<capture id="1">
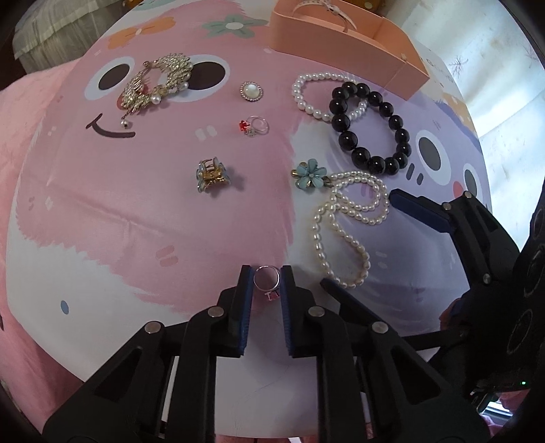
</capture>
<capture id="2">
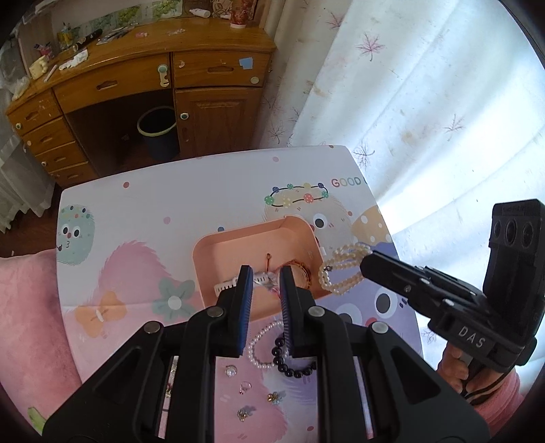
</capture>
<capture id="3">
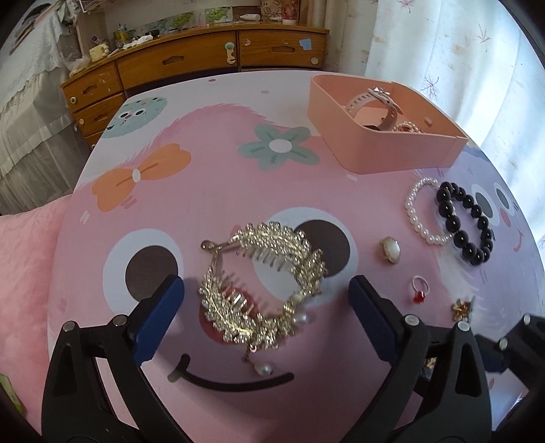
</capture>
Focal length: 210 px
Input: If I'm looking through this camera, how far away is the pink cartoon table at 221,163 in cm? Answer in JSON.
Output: {"answer_cm": 17.6}
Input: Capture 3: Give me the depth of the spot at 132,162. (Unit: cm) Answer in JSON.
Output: {"answer_cm": 18.1}
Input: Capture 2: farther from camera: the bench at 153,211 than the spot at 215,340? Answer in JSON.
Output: {"answer": true}
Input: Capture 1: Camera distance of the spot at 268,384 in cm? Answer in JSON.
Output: {"answer_cm": 11.8}
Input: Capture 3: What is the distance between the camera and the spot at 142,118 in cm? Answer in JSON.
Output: {"answer_cm": 23.5}
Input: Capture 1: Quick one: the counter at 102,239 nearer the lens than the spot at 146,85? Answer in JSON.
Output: {"answer": true}
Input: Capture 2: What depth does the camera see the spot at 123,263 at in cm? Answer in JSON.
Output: {"answer_cm": 26.9}
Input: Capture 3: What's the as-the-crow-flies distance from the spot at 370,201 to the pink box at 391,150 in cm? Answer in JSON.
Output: {"answer_cm": 5.0}
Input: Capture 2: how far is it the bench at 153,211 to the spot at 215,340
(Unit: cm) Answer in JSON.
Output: {"answer_cm": 30.8}
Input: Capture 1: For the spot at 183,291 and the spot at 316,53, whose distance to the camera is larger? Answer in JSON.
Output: {"answer": "spot at 316,53"}
